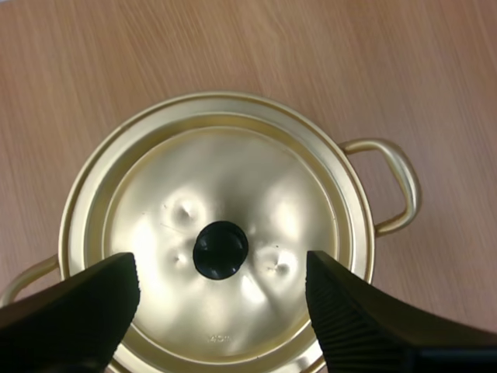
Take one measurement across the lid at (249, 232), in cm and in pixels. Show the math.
Real size: about 17.3 cm
Opposite edges: (61, 232), (372, 232)
Size in the image = 372 - 61 = 311 px
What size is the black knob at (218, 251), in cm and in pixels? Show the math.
Real size: about 3.0 cm
Opposite edges: (204, 275), (235, 224)
Size in the image = sqrt((235 - 204)^2 + (275 - 224)^2) = 60 px
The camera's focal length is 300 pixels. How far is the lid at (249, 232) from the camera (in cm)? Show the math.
Depth = focal length * real size / size in the image = 300 * 17.3 / 311 = 16.7 cm
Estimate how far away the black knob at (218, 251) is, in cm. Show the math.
Depth = focal length * real size / size in the image = 300 * 3.0 / 60 = 15.0 cm
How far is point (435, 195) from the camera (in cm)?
24.1
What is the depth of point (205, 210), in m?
0.175
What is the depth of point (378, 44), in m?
0.249
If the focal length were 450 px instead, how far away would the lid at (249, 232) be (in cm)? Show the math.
Depth = focal length * real size / size in the image = 450 * 17.3 / 311 = 25.0 cm
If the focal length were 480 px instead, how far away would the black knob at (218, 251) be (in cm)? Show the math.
Depth = focal length * real size / size in the image = 480 * 3.0 / 60 = 24.0 cm
